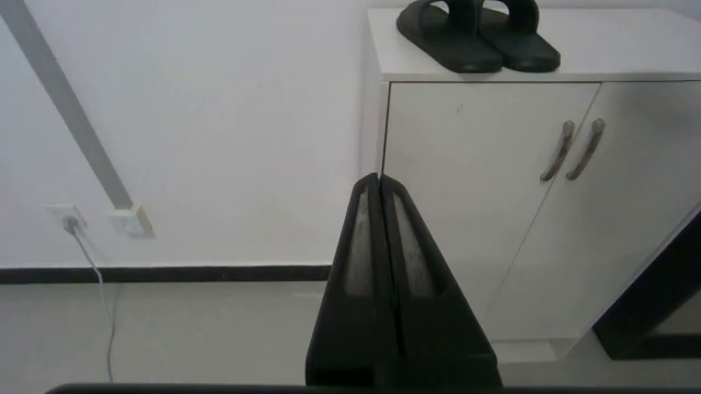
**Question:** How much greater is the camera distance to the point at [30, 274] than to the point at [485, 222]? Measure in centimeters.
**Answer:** 36 centimeters.

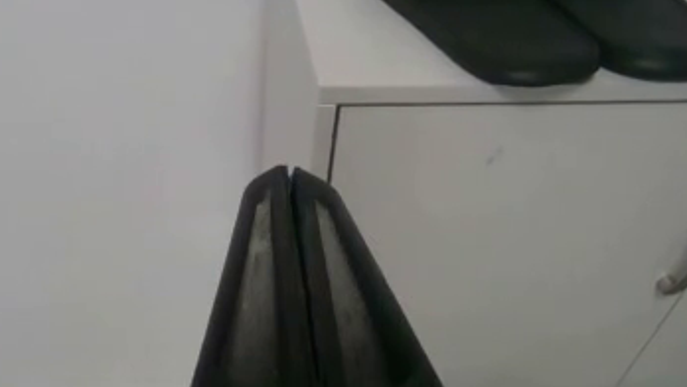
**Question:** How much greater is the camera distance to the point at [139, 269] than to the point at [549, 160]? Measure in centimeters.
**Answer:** 30 centimeters.

